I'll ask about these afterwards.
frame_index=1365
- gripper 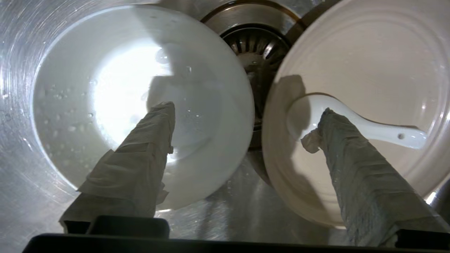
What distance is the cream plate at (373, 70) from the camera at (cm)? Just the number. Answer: 19.8
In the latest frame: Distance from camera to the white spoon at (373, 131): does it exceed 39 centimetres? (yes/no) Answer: No
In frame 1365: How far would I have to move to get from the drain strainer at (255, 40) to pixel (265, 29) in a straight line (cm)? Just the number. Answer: 1.2
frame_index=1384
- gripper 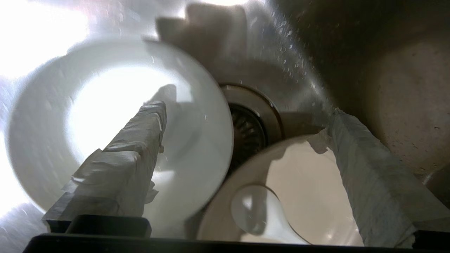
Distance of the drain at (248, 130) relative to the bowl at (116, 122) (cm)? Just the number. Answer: 11.0
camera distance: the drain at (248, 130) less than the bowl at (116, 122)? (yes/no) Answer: No
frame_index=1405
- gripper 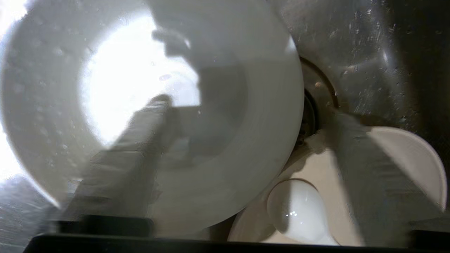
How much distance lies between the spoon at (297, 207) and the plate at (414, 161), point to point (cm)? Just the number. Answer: 11.0
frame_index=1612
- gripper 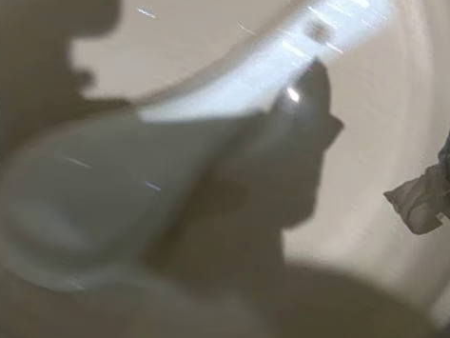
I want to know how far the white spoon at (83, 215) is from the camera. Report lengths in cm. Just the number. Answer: 18.6
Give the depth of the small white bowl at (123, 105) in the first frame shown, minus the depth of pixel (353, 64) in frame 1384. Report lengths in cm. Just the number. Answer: -3.7
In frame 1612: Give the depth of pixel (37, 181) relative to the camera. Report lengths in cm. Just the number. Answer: 18.2
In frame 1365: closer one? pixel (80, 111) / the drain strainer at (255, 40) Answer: pixel (80, 111)
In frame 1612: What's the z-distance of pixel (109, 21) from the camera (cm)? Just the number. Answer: 18.5
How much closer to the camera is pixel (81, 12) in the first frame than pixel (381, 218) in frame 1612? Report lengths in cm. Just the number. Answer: 5.7
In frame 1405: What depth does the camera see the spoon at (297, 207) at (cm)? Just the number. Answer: 18.8
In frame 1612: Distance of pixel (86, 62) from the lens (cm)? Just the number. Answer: 18.4
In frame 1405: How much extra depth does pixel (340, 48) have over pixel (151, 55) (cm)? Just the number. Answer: 2.8
